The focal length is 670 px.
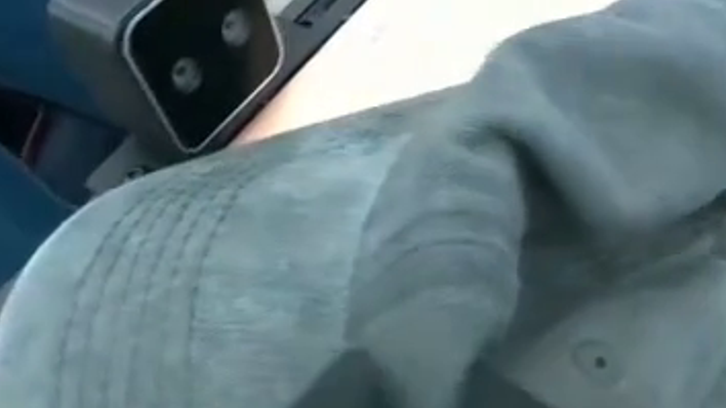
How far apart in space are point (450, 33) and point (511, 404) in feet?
0.496

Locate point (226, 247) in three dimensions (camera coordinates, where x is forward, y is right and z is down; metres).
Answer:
(0.123, -0.025, 0.008)

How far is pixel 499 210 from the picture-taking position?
108mm

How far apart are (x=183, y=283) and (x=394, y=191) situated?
42 mm

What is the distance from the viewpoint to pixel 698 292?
127mm

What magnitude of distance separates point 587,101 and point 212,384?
0.265 feet

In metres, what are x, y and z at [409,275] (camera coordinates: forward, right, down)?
(0.103, 0.007, 0.011)

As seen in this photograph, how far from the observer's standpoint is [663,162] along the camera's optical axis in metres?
0.121

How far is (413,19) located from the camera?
0.710 ft

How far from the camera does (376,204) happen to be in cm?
11.6

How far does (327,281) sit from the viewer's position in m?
0.113

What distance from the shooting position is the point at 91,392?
0.112m

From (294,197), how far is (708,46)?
0.078m

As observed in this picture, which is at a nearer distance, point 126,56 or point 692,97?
point 692,97

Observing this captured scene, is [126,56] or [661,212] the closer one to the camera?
[661,212]

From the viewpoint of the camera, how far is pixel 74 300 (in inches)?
4.78
